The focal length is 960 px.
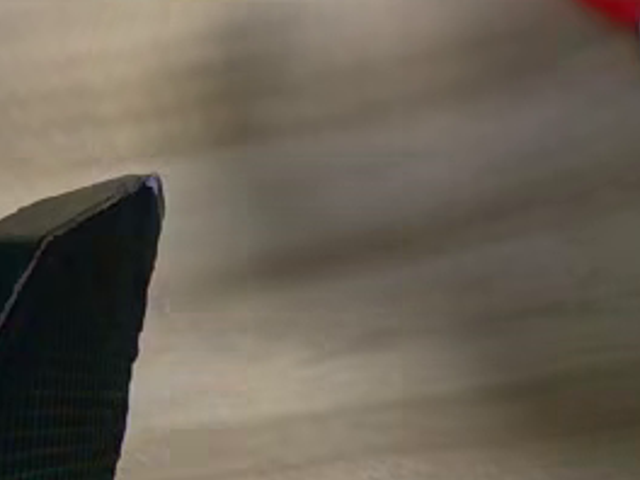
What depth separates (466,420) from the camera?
0.139 metres

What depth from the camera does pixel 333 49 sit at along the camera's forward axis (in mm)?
149

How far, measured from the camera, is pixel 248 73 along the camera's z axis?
151 mm

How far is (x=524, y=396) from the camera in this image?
0.138 m

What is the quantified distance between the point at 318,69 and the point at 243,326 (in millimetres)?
41

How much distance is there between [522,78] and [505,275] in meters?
0.030

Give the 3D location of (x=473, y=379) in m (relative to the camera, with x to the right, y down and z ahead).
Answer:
(0.022, 0.020, 0.139)

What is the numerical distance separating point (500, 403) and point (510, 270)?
1.9 centimetres

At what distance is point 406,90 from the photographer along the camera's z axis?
0.147 metres

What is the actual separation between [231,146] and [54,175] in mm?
29

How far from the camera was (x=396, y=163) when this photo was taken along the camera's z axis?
0.145m

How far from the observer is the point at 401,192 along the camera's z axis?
0.145 metres

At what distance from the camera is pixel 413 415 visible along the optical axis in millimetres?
141

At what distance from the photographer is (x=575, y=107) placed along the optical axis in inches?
5.54

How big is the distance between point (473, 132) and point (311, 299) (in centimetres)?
3.5

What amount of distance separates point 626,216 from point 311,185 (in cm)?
4.7

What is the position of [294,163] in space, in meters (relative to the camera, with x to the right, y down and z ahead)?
(-0.004, -0.012, 0.148)

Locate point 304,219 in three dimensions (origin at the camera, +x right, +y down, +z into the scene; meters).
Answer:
(-0.002, -0.003, 0.147)
